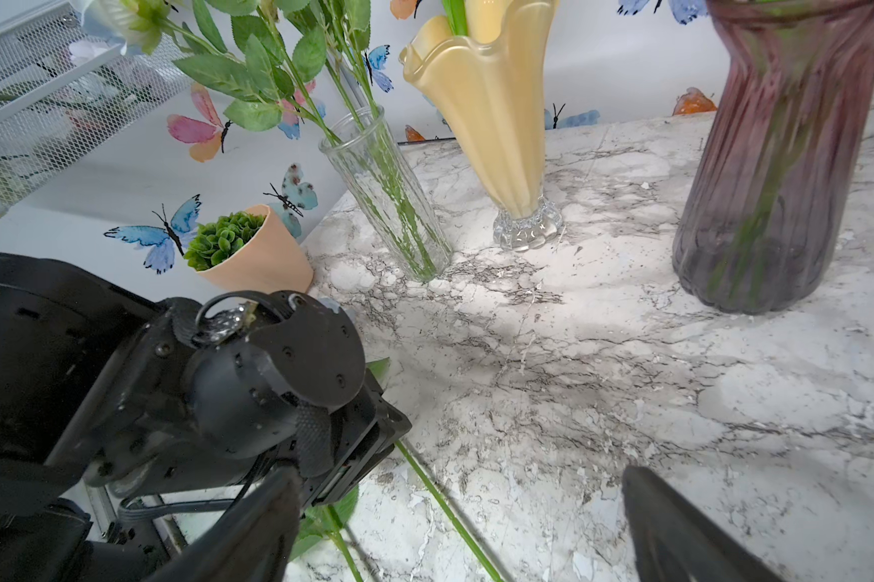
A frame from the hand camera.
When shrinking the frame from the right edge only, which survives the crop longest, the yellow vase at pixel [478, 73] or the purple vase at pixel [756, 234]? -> the yellow vase
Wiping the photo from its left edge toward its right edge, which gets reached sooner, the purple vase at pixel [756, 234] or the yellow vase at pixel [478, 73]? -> the yellow vase
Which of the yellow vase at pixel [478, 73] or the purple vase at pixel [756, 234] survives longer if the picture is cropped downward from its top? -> the purple vase
